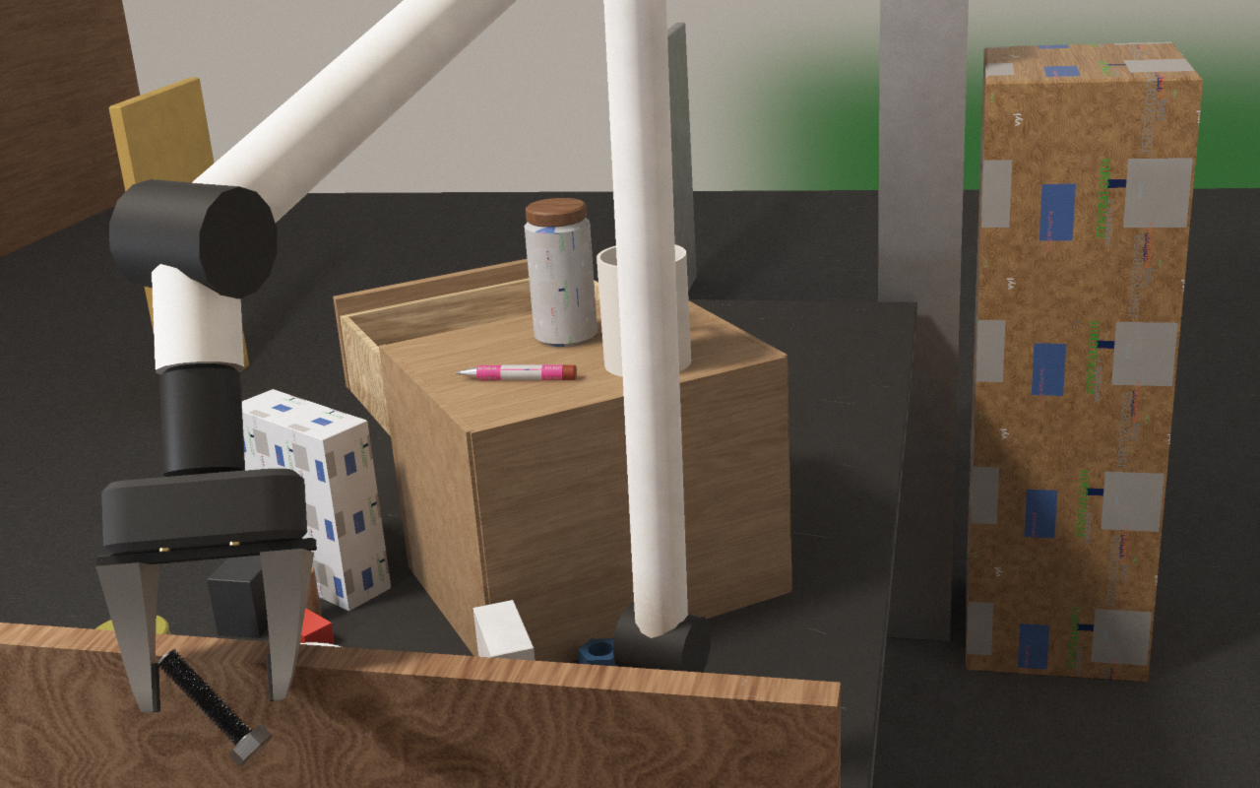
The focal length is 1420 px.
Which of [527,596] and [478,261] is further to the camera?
[478,261]

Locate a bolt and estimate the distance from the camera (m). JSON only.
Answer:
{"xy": [216, 708], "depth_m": 0.700}

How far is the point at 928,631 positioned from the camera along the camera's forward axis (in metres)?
2.594

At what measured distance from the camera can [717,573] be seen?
144.7 centimetres

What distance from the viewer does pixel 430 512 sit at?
1.454 metres

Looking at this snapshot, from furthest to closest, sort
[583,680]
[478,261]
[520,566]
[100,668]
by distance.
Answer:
1. [478,261]
2. [520,566]
3. [100,668]
4. [583,680]

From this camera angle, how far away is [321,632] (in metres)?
1.444

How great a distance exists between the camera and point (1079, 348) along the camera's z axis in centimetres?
224.0

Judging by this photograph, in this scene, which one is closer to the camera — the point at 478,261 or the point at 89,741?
the point at 89,741

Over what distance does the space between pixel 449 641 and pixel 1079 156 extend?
49.39 inches

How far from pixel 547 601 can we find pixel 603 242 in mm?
3881

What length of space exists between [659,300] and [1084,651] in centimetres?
166.8

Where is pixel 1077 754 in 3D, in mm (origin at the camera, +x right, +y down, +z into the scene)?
(718, 578, 2273)

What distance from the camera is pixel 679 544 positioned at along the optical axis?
3.694ft

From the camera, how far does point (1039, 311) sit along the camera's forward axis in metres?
2.231

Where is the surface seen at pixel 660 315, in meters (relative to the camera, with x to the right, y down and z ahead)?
(0.022, -0.058, 1.053)

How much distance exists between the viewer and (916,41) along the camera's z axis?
86.67 inches

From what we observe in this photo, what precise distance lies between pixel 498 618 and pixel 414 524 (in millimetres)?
262
